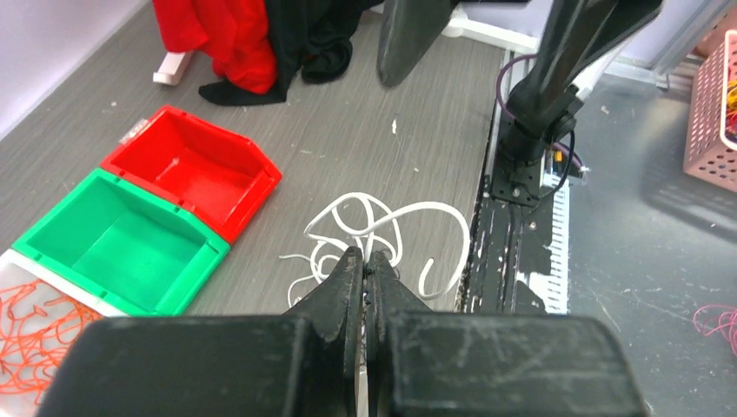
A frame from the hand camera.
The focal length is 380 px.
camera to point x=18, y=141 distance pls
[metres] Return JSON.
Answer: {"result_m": 0.558}
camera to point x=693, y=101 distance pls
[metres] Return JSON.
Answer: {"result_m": 0.666}
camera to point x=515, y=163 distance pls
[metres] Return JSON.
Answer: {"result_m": 0.572}
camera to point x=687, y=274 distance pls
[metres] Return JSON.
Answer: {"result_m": 0.508}
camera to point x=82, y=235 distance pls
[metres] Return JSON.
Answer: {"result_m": 0.460}
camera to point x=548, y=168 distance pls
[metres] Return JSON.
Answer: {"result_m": 0.587}
